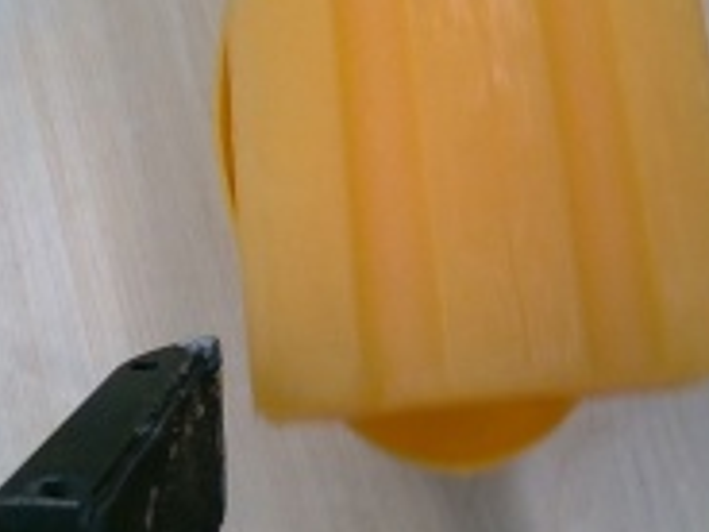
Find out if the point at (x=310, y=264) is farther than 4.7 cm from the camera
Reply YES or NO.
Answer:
YES.
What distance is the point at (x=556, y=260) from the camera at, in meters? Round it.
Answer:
0.11 m.
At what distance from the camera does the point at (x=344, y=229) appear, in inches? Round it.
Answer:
5 in.
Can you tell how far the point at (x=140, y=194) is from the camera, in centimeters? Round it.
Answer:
20 cm.
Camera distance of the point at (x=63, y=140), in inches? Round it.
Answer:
8 in.
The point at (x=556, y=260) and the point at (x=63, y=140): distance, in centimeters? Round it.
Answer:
14 cm.
